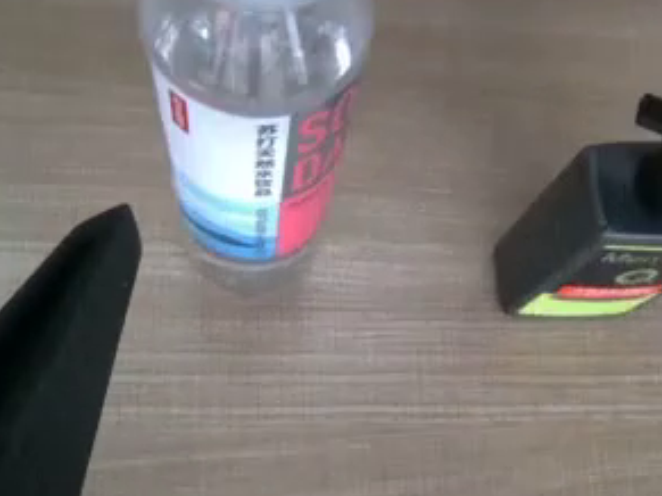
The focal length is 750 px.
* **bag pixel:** bag not visible
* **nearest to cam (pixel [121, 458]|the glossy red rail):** glossy red rail not found
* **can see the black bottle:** YES
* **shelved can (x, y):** not in the image
